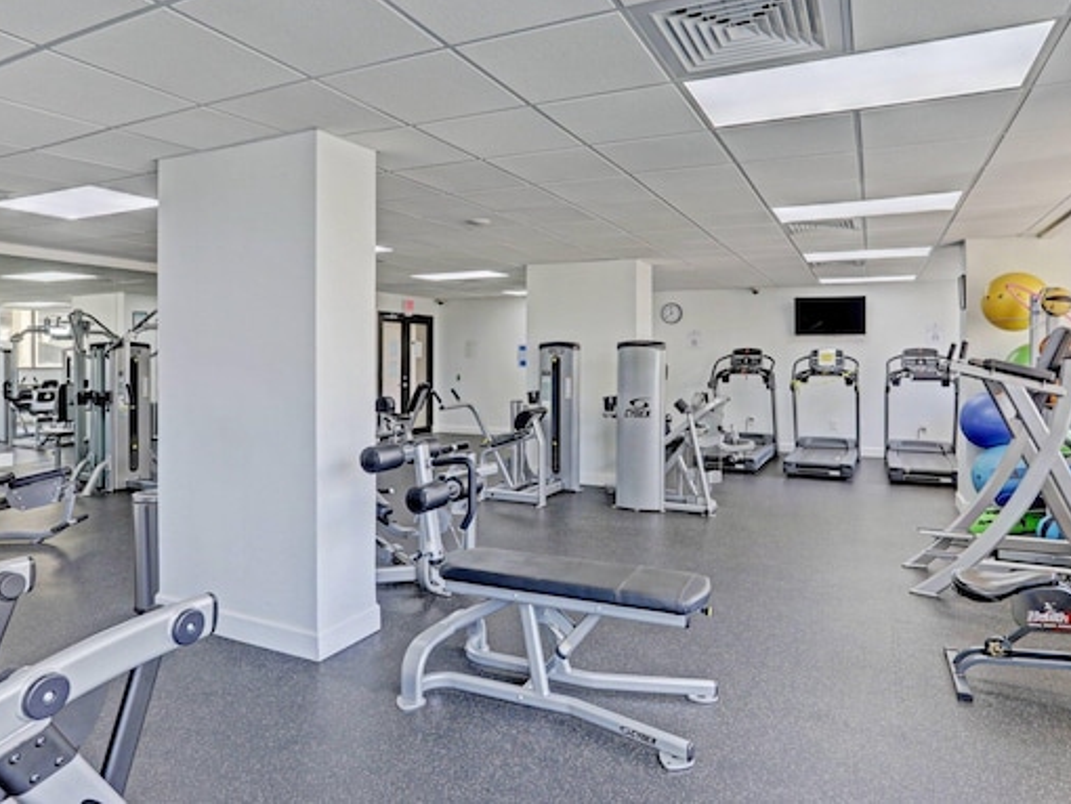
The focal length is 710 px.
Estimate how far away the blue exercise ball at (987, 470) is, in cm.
514.5
